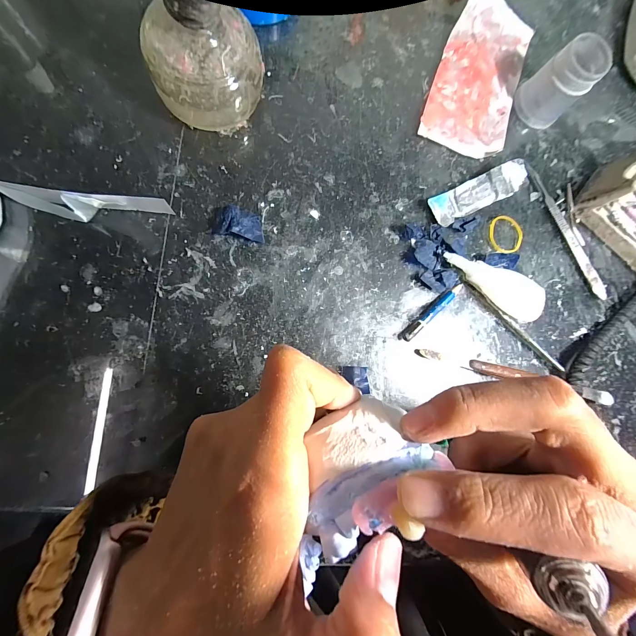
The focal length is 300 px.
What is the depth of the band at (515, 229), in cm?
26.3
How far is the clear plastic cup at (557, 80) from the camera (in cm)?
25.6
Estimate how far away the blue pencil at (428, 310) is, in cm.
24.3
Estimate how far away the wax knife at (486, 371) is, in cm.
24.6
